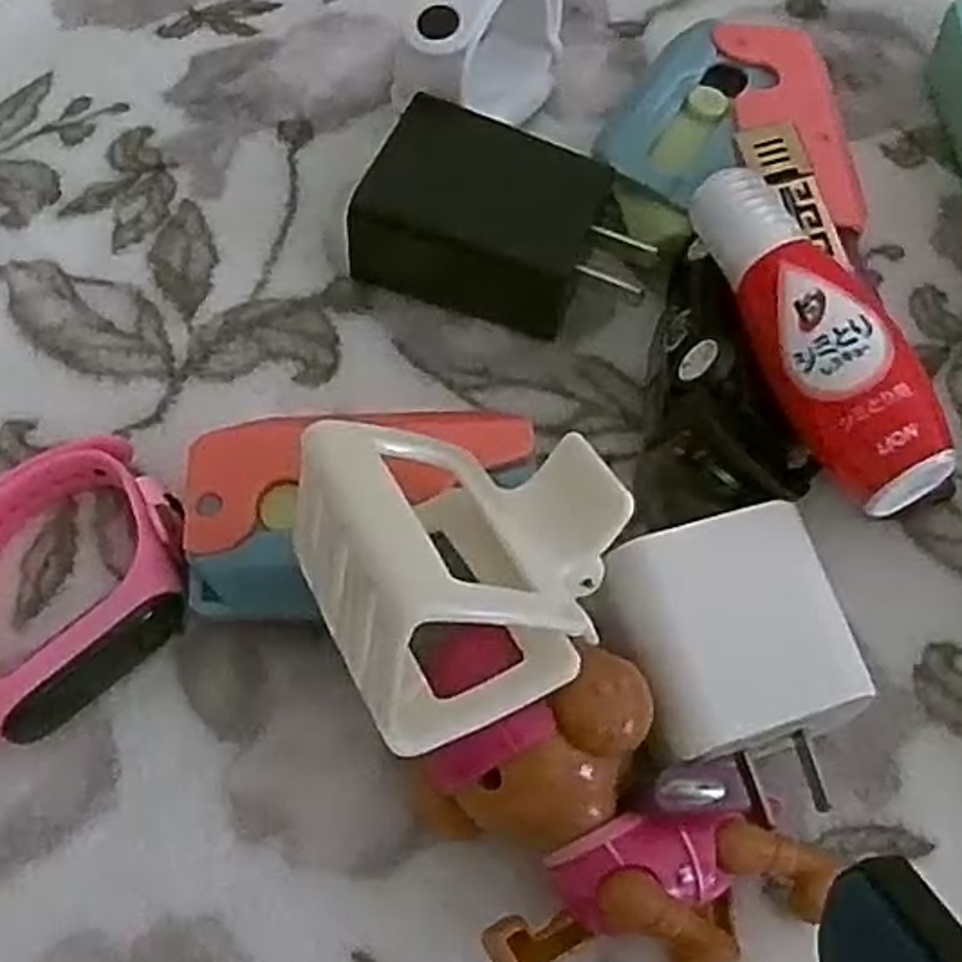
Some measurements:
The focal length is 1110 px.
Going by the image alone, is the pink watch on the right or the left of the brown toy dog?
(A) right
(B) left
B

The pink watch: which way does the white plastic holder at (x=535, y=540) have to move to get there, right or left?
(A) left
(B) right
A

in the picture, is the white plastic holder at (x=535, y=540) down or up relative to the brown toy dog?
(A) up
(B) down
A

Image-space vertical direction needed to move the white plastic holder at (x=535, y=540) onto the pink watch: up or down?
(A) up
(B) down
B

